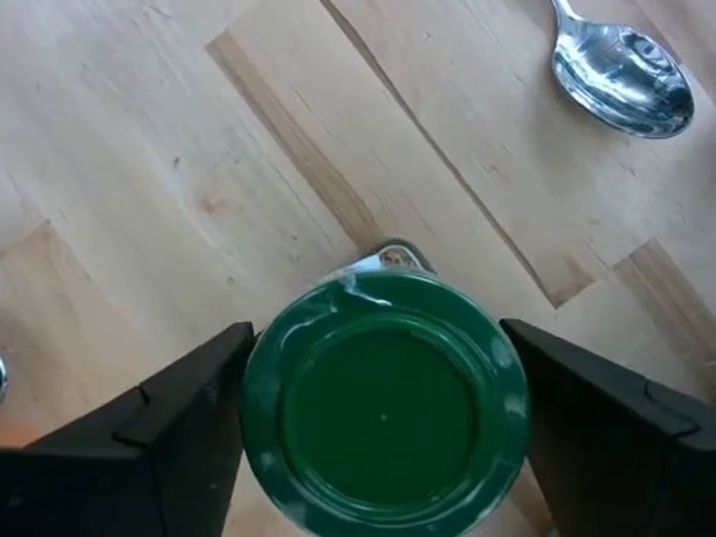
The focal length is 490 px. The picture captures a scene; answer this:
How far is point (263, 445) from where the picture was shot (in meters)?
0.07

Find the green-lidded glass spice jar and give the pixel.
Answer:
(385,402)

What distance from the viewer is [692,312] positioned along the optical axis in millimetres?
179

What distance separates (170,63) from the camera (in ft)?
0.58

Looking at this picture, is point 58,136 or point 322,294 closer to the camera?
point 322,294

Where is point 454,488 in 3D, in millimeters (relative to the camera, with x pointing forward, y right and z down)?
(74, 15, 33)

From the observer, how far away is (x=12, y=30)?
0.575ft

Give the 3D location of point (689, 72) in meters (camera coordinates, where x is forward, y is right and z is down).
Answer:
(0.174, 0.118, -0.070)

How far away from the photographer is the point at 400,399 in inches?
2.89

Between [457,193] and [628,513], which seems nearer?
[628,513]

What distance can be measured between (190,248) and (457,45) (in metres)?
0.12

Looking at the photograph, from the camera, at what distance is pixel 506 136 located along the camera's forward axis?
17.6 centimetres

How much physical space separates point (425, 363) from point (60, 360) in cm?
16.8

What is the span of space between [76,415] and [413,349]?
16.8 centimetres

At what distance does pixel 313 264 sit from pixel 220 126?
0.203 feet

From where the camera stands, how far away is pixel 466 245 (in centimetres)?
17.9

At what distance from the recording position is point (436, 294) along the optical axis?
0.07 m

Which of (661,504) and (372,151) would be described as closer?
(661,504)
